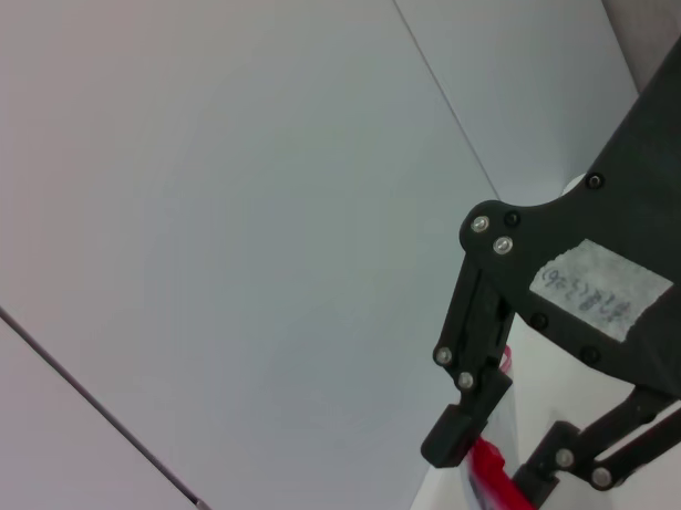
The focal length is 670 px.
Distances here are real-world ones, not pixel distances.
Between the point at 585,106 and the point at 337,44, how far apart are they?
1.344 feet

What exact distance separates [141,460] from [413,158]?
1.037 ft

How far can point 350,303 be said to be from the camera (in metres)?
0.485

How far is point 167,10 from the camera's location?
1.295 ft

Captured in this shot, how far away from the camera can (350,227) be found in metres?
0.492

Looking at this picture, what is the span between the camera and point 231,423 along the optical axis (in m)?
0.404

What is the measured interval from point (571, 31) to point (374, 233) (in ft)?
1.429

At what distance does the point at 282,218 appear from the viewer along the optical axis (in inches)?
17.53

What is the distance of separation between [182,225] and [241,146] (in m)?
0.069

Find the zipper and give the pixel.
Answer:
(501,479)

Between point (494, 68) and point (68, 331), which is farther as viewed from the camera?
point (494, 68)

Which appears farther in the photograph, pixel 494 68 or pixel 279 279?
pixel 494 68

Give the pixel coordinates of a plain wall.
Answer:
(213, 207)

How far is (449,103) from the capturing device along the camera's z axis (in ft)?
1.944

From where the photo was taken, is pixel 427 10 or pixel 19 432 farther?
pixel 427 10

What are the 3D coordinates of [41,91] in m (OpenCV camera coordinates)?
(-0.149, -0.082, 0.339)

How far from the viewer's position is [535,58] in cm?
71.4

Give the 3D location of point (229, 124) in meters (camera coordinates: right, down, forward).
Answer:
(-0.069, -0.082, 0.420)

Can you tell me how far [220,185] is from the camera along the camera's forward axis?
1.352 feet
